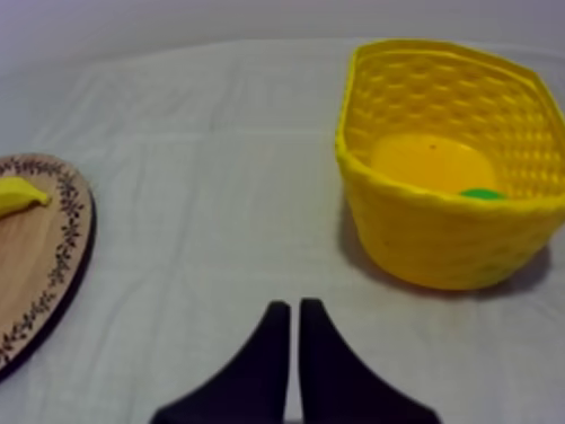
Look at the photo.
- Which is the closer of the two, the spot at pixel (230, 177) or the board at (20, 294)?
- The board at (20, 294)
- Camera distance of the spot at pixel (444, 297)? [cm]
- 30.0 cm
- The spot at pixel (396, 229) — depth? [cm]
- 26.3 cm
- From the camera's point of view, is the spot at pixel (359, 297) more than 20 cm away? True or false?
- True
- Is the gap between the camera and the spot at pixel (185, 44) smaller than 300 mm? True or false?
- False
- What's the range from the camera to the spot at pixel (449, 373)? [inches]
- 10.1 in
